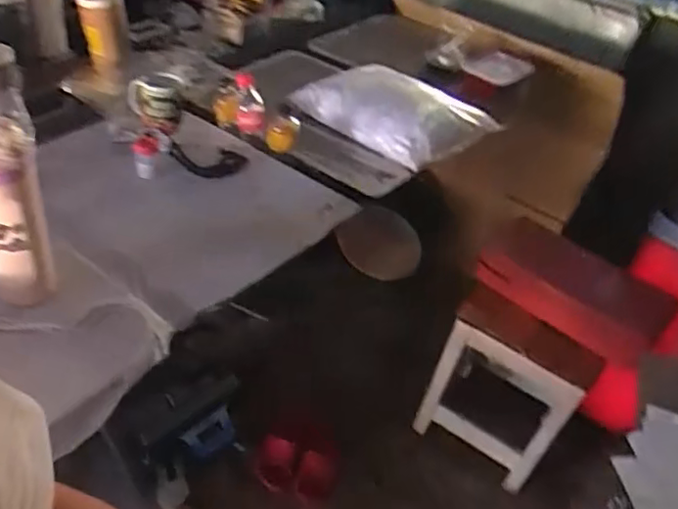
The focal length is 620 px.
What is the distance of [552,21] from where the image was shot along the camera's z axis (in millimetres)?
1952

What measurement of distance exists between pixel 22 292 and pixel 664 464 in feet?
2.876

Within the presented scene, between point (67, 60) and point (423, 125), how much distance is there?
807 mm

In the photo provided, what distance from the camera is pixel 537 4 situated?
6.168ft

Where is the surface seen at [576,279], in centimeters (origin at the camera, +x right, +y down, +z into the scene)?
(55.0, 6.1, 153.0)

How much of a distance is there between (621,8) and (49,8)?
5.078 feet

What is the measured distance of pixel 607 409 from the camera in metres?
1.527

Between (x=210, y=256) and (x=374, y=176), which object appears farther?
(x=374, y=176)

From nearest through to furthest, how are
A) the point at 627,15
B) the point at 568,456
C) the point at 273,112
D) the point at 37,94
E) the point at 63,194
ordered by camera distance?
1. the point at 63,194
2. the point at 273,112
3. the point at 37,94
4. the point at 568,456
5. the point at 627,15

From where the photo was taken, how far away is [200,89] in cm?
130.2

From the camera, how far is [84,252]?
938 mm

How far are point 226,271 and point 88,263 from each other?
0.720 feet

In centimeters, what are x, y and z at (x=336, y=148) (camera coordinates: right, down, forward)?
(-1.0, -20.7, 122.6)

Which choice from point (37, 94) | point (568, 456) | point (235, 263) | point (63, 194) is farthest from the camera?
point (568, 456)

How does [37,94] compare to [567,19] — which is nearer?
[37,94]

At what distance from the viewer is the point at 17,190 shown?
70.8 centimetres

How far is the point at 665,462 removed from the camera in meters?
0.843

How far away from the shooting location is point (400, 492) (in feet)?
5.579

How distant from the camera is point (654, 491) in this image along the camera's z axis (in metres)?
0.812

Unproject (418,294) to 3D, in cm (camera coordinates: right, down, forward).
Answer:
(25.9, 13.6, 213.1)

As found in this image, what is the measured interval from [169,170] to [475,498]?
115.9cm

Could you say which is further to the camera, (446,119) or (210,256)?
(446,119)

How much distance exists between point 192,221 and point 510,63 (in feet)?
2.979
